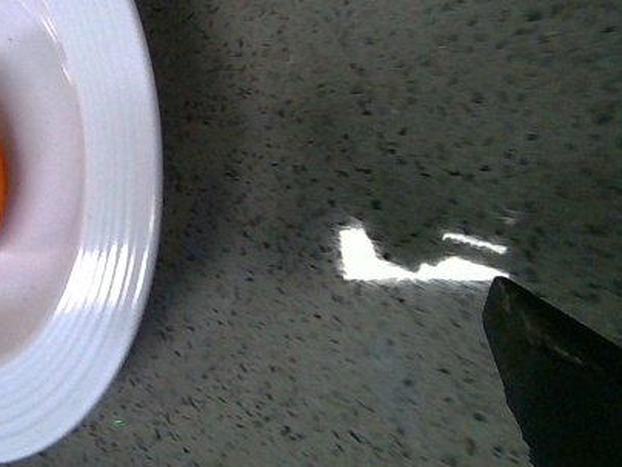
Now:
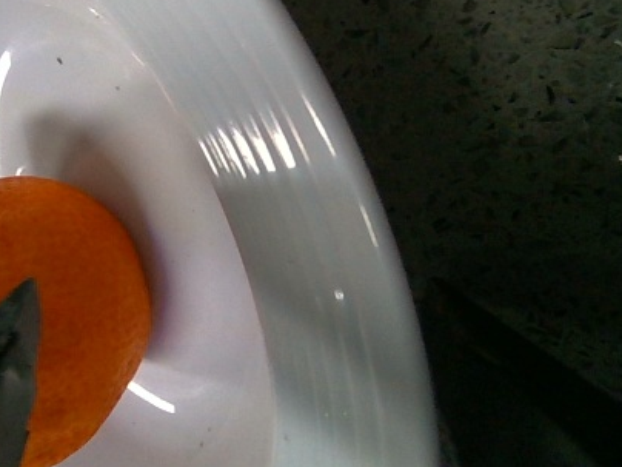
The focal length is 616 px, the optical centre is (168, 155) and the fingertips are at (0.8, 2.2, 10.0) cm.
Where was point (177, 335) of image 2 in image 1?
[22, 217]
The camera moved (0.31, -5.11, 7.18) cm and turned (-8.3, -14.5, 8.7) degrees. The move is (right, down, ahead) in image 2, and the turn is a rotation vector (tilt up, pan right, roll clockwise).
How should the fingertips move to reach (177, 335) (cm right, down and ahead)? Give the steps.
Same point in image 1: (22, 217)
Lens distortion: small
Corrected for the turn = (22, 217) rotated by (8.3, 14.5, -8.7) degrees = (185, 136)
Disparity in y = 136 − 335 = -199 px
Pixels from centre = 136 − 155 = -19 px
Depth = (focal length × move down − pixels from centre × move ahead) ÷ disparity = (616 × (-5.11) − (-19) × 7.18) ÷ (-199) = (-3147.76 − (-136.42)) ÷ (-199) = -3011.34 ÷ (-199) = 15.1 cm
Right of the camera = (x − centre x) × depth ÷ focal length = (177 − 168) × 15.1 ÷ 616 = 0.2 cm
Down from the camera = (y − centre y) × depth ÷ focal length = (335 − 155) × 15.1 ÷ 616 = 4.4 cm
Offset = (right, down, depth) − fingertips = (0.2, 4.4, 15.1) − (0.8, 2.2, 10.0) = (-0.6, 2.2, 5.1) cm
Between the fingers? no
